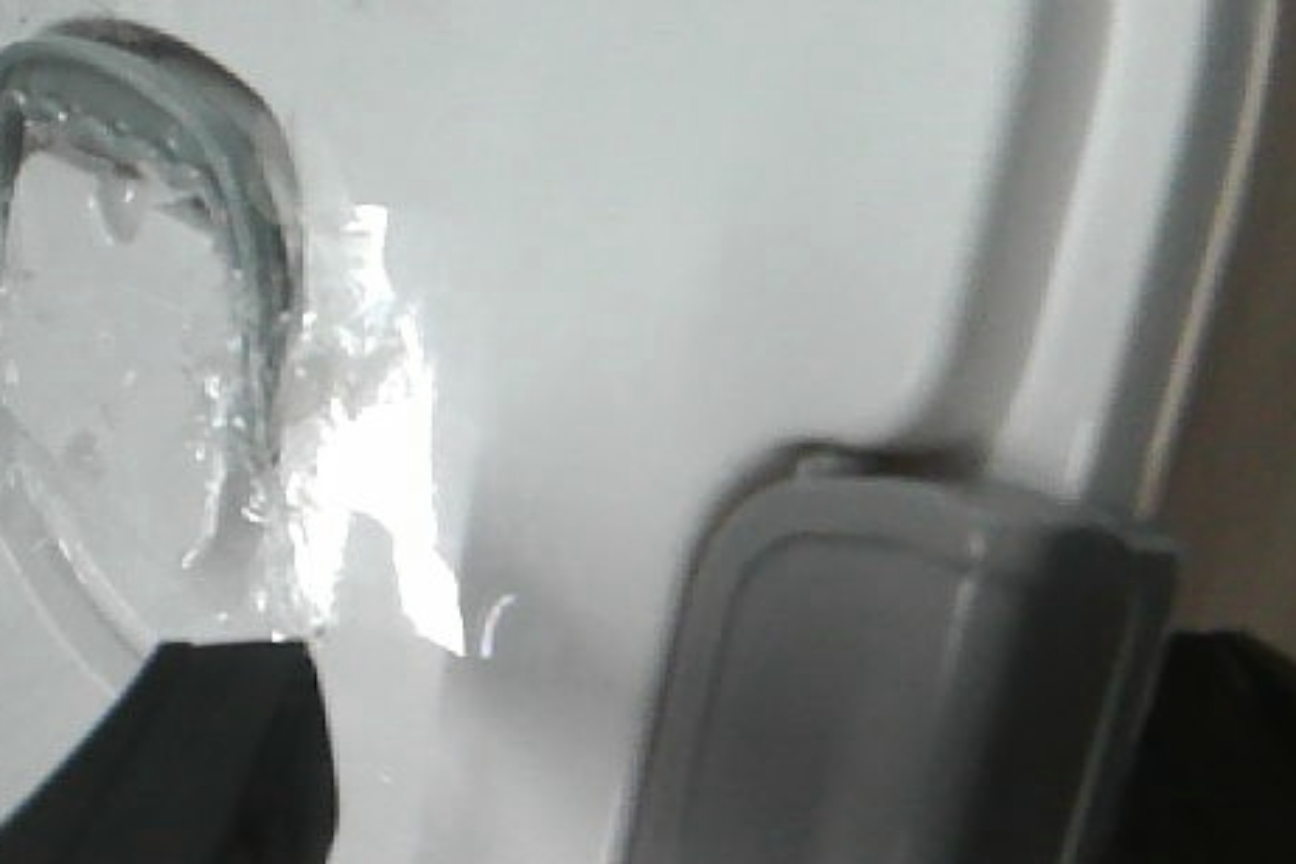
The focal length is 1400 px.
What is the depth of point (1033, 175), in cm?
9.5
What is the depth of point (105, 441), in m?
0.212
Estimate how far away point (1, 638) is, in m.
0.243
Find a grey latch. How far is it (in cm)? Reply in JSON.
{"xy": [887, 772], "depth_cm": 9.6}
